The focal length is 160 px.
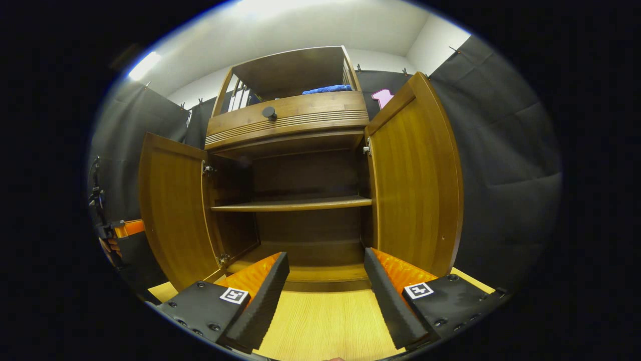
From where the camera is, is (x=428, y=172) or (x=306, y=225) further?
(x=306, y=225)

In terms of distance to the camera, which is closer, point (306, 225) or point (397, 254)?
point (397, 254)

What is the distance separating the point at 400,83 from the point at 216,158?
1.340m

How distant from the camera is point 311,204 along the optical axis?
0.482 meters

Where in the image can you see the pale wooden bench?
(326, 325)

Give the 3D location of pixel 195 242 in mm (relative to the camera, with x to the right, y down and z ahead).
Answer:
(-394, 207, 353)

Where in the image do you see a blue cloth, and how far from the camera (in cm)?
(328,89), 48.3 cm

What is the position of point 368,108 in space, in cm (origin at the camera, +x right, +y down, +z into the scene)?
(30.7, -55.6, 90.3)

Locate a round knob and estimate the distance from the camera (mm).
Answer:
(269, 112), 425 mm

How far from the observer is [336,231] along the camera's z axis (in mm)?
822

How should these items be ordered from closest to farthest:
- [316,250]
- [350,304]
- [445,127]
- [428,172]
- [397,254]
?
[445,127]
[428,172]
[397,254]
[350,304]
[316,250]

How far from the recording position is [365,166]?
1.660 feet

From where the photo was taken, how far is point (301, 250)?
760mm

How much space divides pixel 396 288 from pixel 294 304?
55.5cm

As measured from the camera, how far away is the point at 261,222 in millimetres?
845

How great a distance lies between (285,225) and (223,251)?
16.03 inches

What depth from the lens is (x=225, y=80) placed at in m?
0.542

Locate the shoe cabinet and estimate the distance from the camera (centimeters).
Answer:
[295, 131], 45.1 centimeters

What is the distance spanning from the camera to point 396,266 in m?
0.100

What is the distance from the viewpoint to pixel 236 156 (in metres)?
0.599

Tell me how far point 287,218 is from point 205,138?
0.953 m
